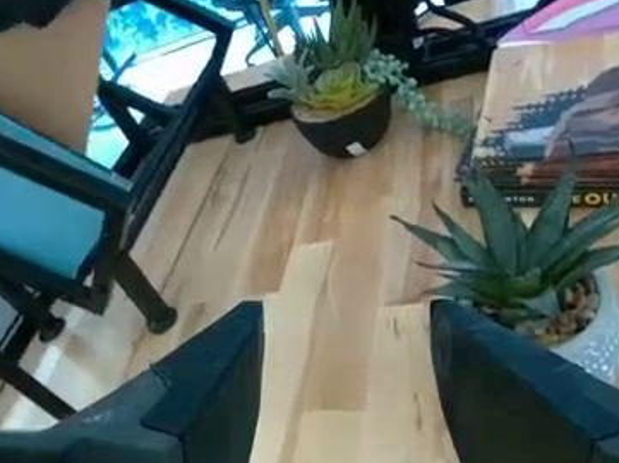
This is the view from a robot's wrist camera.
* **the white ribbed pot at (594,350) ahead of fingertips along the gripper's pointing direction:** 155mm
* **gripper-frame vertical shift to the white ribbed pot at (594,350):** 99mm down
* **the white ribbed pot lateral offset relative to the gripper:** 146mm to the right
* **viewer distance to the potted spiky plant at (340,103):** 532mm
